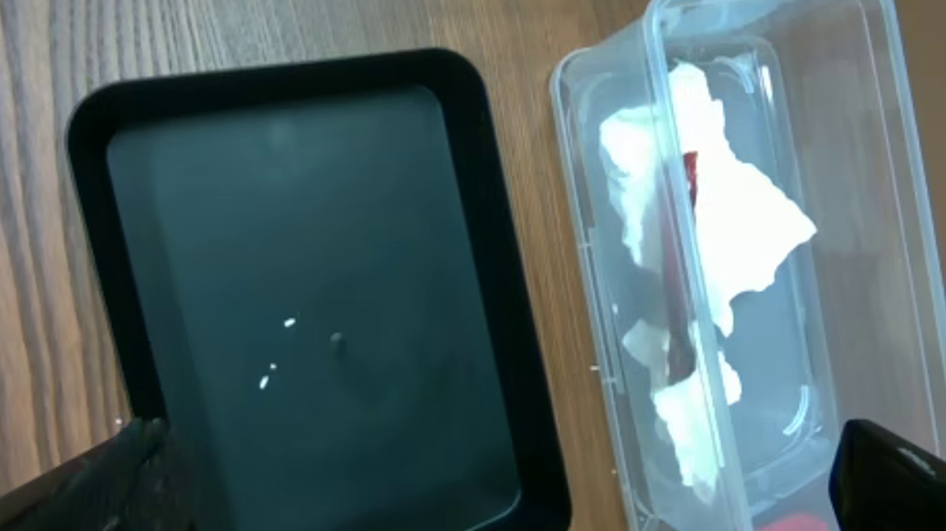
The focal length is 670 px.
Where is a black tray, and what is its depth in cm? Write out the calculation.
Location: (294, 195)
Edge pixels: (123, 371), (523, 287)
Apparent size = sqrt((523 - 123)^2 + (371 - 287)^2) = 409 px
Real size ≈ 19.8 cm
Depth = focal length * real size / apparent size = 670 * 19.8 / 409 = 32.4 cm
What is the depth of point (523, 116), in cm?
40.1
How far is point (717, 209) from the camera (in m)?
0.435
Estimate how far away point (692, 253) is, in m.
0.323
